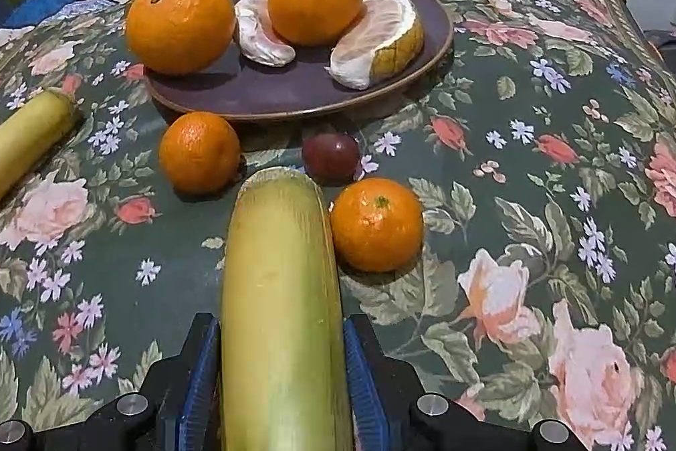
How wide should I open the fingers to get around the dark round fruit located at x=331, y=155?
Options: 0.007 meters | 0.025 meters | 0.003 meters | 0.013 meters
0.025 meters
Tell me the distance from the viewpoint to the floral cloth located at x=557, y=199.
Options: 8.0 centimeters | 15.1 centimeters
15.1 centimeters
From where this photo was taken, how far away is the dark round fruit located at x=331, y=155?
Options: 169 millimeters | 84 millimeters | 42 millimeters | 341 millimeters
169 millimeters
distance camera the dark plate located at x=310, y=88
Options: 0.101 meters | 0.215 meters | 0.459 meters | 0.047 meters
0.215 meters
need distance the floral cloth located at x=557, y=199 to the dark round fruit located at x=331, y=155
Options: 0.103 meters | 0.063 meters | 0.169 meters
0.103 meters
